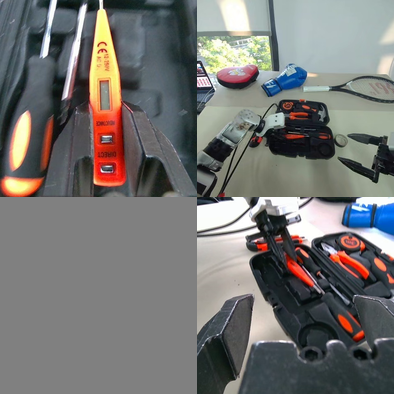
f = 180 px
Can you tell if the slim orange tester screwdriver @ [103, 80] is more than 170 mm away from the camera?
nope
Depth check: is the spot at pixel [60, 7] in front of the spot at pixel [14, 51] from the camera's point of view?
nope
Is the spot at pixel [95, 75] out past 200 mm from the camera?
nope
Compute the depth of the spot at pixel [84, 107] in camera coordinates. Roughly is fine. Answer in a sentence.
The depth is 85 mm.
